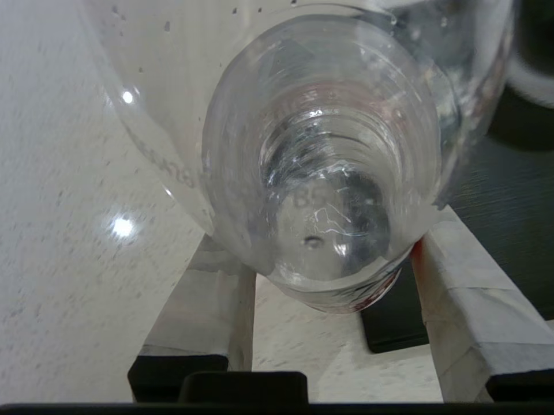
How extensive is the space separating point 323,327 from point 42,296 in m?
0.21

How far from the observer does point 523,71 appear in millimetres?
267

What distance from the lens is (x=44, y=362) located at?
0.27m

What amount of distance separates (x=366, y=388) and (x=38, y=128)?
34.3cm

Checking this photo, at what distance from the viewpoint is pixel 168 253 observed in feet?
0.94

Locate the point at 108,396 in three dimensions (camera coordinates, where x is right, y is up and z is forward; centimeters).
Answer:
(-11.3, -12.8, 25.7)

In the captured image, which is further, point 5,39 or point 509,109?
point 5,39

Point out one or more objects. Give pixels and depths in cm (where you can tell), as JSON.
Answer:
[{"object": "counter", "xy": [11, 201], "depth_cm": 32.2}, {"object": "bottle", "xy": [324, 173]}]

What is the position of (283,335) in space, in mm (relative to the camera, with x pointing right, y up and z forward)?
(5, -87, 254)

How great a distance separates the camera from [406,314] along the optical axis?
9.42 inches

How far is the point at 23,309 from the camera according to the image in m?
0.29

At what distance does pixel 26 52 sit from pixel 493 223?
442mm

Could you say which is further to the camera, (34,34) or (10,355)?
(34,34)

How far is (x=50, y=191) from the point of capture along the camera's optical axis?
321 mm

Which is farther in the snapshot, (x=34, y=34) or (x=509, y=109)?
(x=34, y=34)

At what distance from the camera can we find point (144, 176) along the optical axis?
1.024 ft

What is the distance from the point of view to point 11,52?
381mm

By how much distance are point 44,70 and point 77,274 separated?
207mm
